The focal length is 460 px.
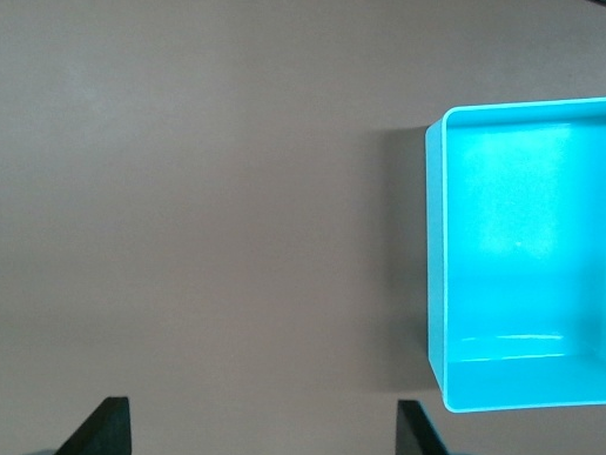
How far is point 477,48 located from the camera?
0.504m

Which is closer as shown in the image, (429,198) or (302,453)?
(429,198)

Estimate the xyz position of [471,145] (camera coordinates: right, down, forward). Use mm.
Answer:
(188, -91, 511)

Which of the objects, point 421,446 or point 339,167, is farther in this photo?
point 339,167

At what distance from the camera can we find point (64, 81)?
1.672 feet

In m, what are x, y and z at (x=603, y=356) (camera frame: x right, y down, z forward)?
(0.352, 0.152, 0.528)

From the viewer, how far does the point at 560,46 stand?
0.505 m

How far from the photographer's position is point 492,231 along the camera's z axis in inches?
20.71

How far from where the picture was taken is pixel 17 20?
50.2 centimetres

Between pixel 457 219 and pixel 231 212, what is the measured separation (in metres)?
0.259

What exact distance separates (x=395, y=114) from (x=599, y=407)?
43.6 cm

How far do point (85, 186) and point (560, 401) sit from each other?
0.563m

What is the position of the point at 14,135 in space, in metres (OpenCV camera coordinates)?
(-0.331, -0.105, 0.518)

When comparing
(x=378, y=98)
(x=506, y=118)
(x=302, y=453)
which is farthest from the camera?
(x=302, y=453)

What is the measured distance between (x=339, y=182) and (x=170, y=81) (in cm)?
21.9

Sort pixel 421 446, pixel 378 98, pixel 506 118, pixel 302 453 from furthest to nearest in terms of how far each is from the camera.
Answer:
pixel 302 453 > pixel 378 98 > pixel 506 118 > pixel 421 446

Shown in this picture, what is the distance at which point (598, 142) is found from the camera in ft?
1.679

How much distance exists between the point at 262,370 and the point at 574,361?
0.370m

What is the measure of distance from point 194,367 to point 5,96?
38.2cm

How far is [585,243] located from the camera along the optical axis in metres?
0.528

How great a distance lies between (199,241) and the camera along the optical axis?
20.84 inches

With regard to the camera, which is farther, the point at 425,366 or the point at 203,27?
the point at 425,366

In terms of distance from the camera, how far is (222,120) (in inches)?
20.12
